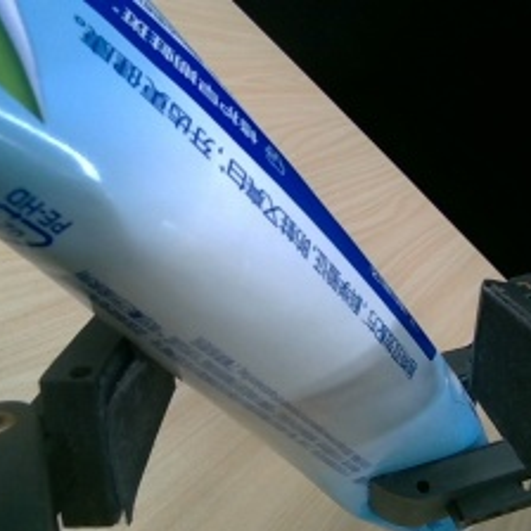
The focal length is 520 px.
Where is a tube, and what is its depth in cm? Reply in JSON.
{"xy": [46, 105], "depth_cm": 5.5}
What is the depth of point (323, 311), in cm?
9.2
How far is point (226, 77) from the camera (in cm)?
43.7
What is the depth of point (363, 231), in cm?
40.0
